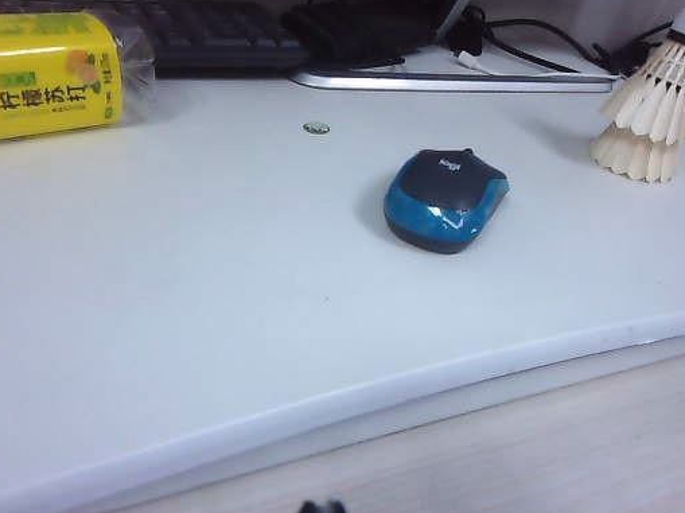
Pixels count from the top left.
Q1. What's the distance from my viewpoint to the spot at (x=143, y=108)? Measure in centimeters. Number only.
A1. 39.1

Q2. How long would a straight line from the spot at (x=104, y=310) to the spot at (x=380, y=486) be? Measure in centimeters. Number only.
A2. 13.7

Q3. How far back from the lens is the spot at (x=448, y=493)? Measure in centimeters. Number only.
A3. 26.5

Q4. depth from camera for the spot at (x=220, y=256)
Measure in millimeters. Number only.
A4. 292

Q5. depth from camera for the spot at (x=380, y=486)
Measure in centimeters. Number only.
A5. 26.4

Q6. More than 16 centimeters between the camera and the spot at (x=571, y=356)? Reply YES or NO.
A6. YES

